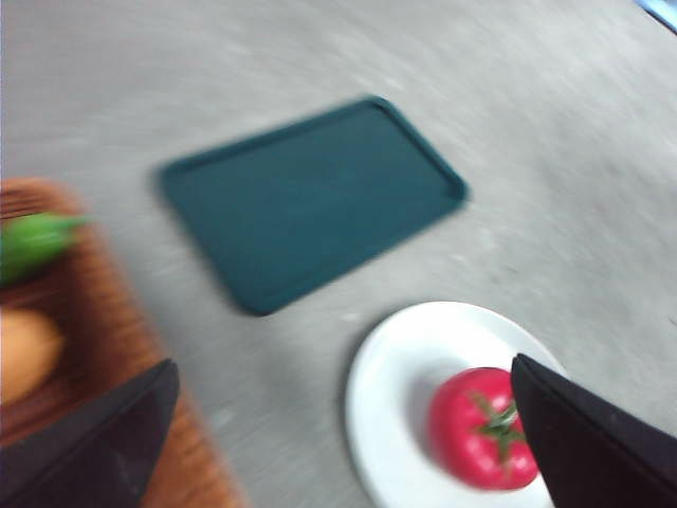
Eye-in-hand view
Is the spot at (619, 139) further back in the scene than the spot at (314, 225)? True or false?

True.

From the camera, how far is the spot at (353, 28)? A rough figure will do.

60 centimetres.

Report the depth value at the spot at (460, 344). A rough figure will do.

40 centimetres.

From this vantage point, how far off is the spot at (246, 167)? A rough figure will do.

44 centimetres.

